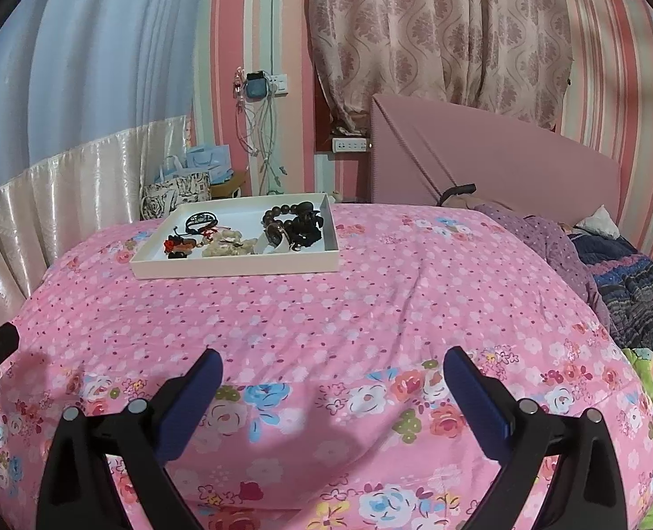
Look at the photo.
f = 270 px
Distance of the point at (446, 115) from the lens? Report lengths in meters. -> 0.969 meters.
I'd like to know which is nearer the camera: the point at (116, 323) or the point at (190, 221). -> The point at (116, 323).
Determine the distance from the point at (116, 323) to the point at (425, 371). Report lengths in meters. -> 0.379 meters.
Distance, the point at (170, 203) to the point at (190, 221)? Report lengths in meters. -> 0.319 meters.
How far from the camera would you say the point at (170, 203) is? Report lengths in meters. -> 0.739 meters.
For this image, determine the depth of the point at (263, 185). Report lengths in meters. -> 1.181 meters.
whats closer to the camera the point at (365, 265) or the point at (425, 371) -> The point at (425, 371).
